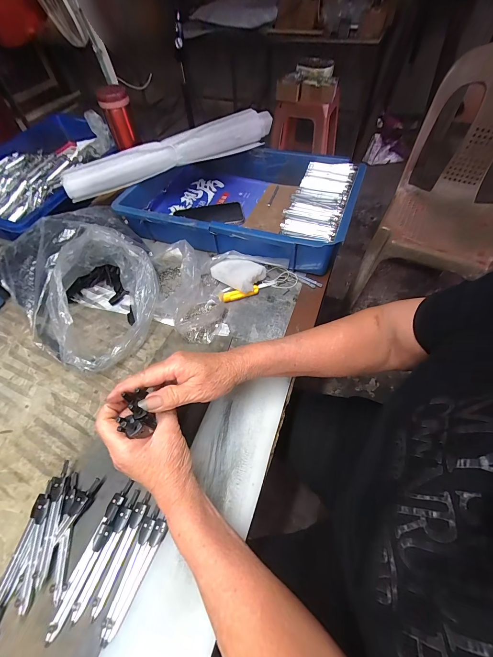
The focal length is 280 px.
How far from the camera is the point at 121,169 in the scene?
0.53 meters

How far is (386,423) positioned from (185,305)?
324 mm

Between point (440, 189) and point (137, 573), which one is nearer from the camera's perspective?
point (137, 573)

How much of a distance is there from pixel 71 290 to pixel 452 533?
568 millimetres

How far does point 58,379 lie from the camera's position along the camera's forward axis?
41.4cm

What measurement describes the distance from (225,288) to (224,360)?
21.7 cm

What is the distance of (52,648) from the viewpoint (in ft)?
0.85

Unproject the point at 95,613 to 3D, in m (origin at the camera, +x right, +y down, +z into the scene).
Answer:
(-0.143, 0.271, 0.268)

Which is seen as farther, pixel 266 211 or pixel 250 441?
pixel 266 211

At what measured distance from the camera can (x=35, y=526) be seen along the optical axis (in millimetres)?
301

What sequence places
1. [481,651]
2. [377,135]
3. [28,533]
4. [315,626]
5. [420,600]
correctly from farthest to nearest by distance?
1. [377,135]
2. [28,533]
3. [315,626]
4. [420,600]
5. [481,651]

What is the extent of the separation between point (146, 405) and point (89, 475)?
0.16m

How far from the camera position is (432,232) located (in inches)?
34.72

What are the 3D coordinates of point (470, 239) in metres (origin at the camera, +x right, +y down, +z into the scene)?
(0.672, -0.268, 0.849)

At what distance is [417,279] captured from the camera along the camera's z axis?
1206 millimetres

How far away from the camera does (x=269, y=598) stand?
22.0 centimetres

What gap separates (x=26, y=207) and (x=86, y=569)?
1.962ft

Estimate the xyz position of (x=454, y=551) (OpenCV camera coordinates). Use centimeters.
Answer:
(12.8, 13.7, 17.4)

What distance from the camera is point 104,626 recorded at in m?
0.26

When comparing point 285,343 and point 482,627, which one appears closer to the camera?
point 482,627

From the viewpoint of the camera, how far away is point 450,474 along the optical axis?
18.9 cm

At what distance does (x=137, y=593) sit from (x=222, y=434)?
0.16 metres

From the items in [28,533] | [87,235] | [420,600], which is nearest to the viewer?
[420,600]
